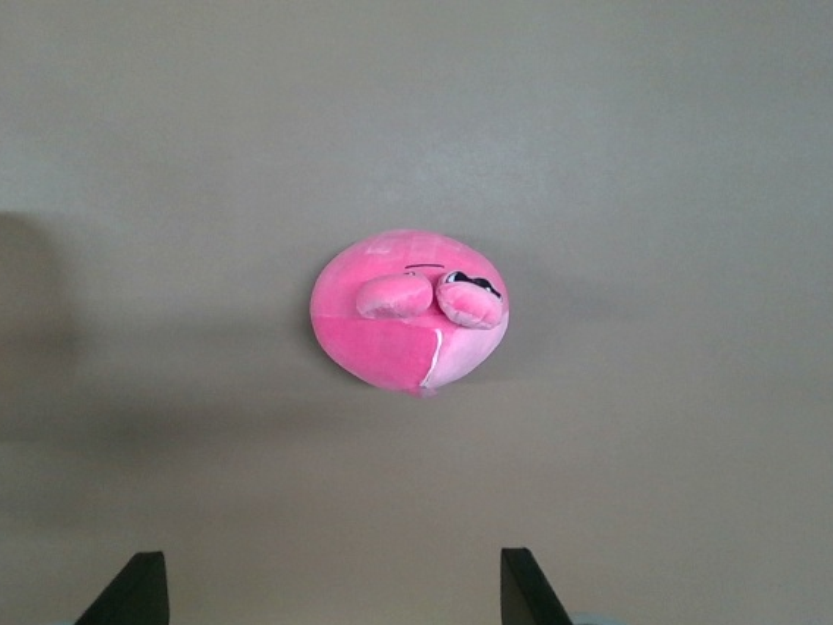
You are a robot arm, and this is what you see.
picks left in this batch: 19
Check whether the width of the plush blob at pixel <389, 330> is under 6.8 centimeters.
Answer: no
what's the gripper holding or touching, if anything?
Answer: nothing, it's empty
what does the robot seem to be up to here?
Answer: It looks like it's lining up to pick up the pink plush toy.
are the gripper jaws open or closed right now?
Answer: The jaws are open, with a wide gap between them.
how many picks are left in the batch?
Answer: 19 picks
